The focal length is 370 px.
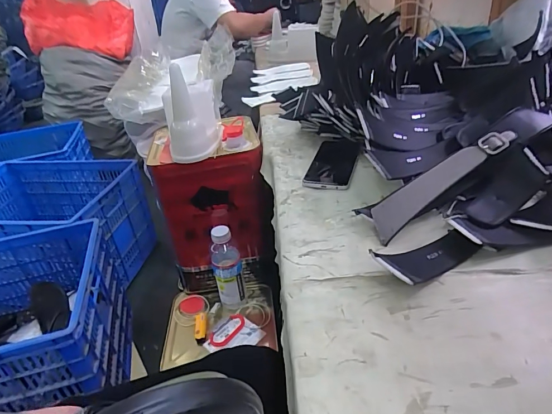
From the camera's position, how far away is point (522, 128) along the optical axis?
0.498 m

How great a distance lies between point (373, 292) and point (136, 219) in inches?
52.83

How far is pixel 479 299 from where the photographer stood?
382mm

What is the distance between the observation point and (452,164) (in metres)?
0.490

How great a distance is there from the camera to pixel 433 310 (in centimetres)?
37.6

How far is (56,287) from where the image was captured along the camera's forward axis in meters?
1.163

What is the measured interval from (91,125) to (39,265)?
1437mm

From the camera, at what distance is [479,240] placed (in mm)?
417

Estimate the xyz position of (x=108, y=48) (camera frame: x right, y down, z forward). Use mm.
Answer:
(-1095, -1030, 2335)

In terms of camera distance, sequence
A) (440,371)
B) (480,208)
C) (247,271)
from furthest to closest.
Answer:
(247,271), (480,208), (440,371)

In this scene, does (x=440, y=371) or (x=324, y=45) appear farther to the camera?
(x=324, y=45)

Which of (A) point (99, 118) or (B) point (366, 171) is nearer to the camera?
(B) point (366, 171)

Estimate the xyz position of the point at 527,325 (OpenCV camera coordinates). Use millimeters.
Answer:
(228, 107, 354)

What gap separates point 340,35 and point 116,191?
40.67 inches

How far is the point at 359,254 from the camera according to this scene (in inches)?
17.79

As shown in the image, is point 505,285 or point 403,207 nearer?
point 505,285

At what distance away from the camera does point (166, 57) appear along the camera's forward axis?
160.1cm

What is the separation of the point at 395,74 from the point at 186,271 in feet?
2.028

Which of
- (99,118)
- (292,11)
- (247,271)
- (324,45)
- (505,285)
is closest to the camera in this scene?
(505,285)

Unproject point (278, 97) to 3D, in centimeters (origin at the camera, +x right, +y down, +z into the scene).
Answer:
(0.6, -29.1, 99.0)

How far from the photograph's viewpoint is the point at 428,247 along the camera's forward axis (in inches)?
17.13

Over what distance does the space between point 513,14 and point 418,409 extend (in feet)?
2.648

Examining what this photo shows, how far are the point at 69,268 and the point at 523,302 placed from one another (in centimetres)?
124.0
